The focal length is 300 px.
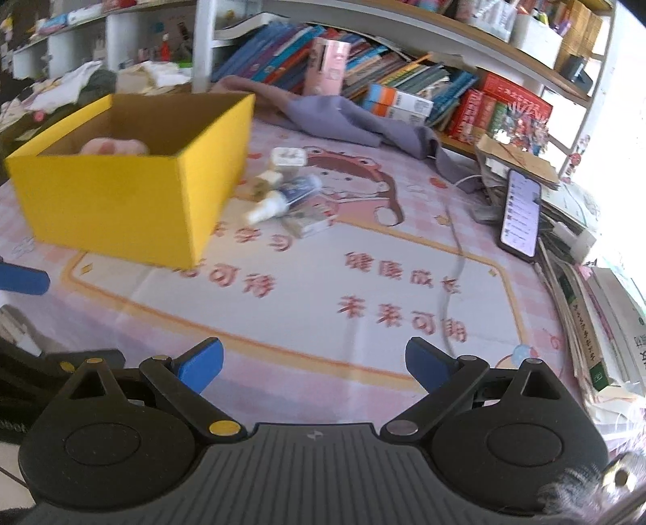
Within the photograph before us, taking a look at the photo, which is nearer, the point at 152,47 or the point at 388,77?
the point at 388,77

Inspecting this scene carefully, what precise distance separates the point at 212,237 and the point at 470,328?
0.954ft

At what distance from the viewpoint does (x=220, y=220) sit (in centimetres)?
33.3

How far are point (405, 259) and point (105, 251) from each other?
1.092 ft

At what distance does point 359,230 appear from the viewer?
363 mm

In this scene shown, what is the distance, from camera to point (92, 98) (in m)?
0.555

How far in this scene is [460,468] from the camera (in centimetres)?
4.2

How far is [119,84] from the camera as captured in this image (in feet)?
1.523

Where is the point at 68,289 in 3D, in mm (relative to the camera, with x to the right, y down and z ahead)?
(-243, 20, 227)

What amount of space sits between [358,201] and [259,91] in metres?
0.350

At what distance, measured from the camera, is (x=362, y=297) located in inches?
11.31

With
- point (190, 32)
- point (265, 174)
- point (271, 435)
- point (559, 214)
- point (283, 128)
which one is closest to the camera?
point (271, 435)

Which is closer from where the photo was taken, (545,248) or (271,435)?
(271,435)

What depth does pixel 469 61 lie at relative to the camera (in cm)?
61.0

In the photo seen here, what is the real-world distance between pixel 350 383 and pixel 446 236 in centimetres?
26.5

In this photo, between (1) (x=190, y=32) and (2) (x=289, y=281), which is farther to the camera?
(1) (x=190, y=32)

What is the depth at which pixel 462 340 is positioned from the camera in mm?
268

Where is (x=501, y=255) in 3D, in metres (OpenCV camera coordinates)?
(0.284, -0.020, 0.389)

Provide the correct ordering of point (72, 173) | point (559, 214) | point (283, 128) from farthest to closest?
point (283, 128)
point (559, 214)
point (72, 173)

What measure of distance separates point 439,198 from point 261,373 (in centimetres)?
40.9

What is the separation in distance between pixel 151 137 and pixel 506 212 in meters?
0.567

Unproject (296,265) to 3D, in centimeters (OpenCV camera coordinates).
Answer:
(-1.5, -0.3, 30.3)

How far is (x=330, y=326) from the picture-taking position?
0.258 metres
